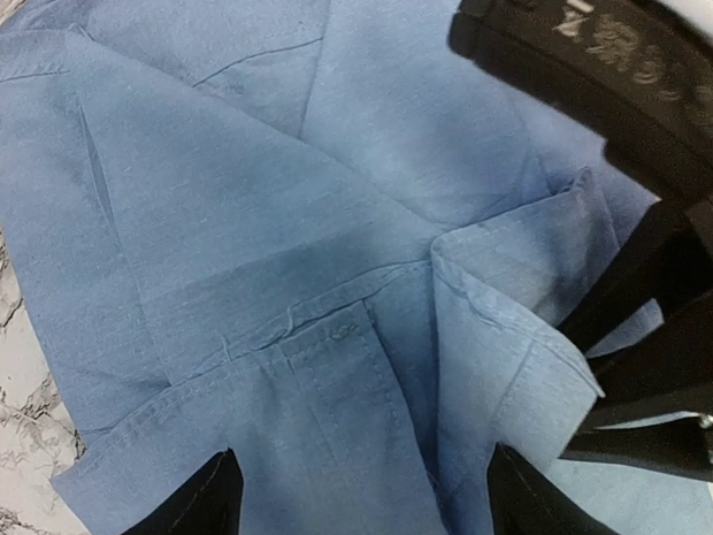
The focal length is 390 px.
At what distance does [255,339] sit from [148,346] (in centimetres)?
4.1

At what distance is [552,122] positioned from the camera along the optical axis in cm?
13.5

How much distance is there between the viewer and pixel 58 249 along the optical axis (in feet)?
0.40

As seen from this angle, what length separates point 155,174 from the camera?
12.0 cm

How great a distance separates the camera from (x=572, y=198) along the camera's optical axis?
116mm

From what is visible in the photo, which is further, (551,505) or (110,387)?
(110,387)

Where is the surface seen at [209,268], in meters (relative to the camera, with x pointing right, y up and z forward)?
(-0.048, 0.000, 0.121)

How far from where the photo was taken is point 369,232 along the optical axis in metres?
0.12

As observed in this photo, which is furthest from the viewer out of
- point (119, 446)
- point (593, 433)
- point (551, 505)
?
point (119, 446)

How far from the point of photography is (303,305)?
0.12 metres

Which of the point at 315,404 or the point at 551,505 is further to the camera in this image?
the point at 315,404

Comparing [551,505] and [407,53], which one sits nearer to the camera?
[551,505]

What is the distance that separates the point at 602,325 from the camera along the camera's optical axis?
102 millimetres

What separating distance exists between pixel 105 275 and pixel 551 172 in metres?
0.17

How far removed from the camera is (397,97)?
12.5 cm

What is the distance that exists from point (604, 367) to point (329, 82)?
123 millimetres

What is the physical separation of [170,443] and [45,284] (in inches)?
3.22

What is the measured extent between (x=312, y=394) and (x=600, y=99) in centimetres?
11.0

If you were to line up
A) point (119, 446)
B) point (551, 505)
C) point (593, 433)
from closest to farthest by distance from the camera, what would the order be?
point (551, 505) → point (593, 433) → point (119, 446)

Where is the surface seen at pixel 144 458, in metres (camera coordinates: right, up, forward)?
(-0.079, -0.071, 0.118)

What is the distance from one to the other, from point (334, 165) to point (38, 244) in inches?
4.87

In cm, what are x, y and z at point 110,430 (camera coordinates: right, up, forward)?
(-9.9, -6.5, 12.5)

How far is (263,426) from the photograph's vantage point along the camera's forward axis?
118 millimetres
